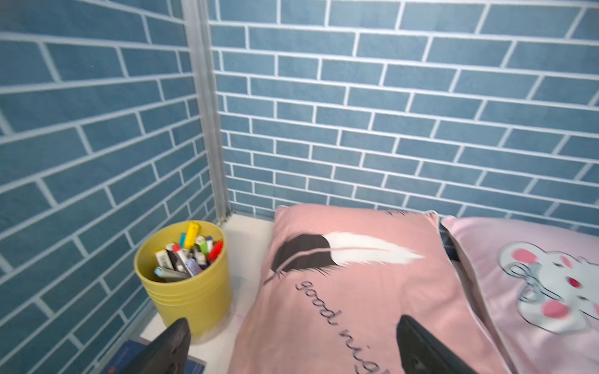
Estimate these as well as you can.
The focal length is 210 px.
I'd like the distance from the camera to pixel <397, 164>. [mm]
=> Judging by eye, pixel <397, 164> is 458 mm from the camera.
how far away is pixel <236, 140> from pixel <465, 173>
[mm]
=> Between pixel <465, 173> and pixel <236, 140>, the distance is 511 mm.
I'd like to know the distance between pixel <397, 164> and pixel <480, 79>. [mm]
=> Measured in 3D, the distance from pixel <397, 164> to pixel <480, 79> is 185 mm.
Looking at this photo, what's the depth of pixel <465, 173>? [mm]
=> Pixel <465, 173> is at a depth of 438 mm.
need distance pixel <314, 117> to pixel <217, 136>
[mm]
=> The distance separating pixel <314, 117> and pixel <217, 136> is roughly 237 mm.
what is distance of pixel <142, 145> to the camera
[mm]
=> The estimated depth of pixel <142, 145> from the camera is 353 mm.
